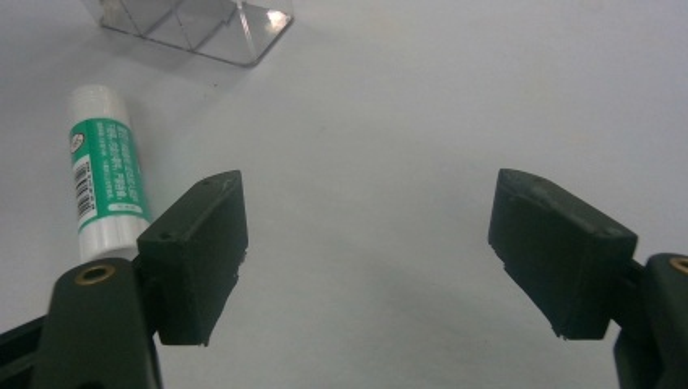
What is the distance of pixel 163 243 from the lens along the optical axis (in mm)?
68

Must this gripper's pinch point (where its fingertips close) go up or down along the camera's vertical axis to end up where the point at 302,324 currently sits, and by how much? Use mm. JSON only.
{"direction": "down", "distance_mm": 41}

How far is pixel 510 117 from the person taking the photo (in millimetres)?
185

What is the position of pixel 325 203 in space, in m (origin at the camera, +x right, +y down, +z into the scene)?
(-0.008, 0.004, 0.161)

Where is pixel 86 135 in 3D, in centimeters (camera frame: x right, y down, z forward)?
(-11.2, -2.6, 15.3)

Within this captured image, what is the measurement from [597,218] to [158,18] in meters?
0.241

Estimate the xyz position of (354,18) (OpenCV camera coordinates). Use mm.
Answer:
(8, -118, 235)

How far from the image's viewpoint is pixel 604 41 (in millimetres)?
215

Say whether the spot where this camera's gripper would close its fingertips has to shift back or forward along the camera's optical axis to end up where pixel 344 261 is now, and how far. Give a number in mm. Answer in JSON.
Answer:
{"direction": "forward", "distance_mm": 34}

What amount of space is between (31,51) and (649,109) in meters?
0.370

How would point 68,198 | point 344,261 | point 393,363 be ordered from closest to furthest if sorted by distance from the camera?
point 393,363 → point 344,261 → point 68,198

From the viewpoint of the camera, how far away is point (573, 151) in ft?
0.565

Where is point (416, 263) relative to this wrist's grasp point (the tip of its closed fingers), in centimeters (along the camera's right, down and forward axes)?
(2.1, 2.0, 3.3)

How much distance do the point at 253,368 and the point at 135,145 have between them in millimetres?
119

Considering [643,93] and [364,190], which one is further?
[643,93]

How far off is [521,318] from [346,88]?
0.143 meters

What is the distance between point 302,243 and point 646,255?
141 millimetres

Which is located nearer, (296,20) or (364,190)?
(364,190)

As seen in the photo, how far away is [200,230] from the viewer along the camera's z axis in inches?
2.91

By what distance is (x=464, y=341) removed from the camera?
0.423ft

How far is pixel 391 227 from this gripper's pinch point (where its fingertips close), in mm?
44

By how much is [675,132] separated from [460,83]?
0.357ft

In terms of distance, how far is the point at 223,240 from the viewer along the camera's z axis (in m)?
0.086

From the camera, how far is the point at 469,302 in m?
0.136

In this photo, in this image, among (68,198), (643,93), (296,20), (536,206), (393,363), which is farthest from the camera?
(296,20)

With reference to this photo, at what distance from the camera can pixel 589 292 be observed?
70 millimetres

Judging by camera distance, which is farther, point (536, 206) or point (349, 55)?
point (349, 55)
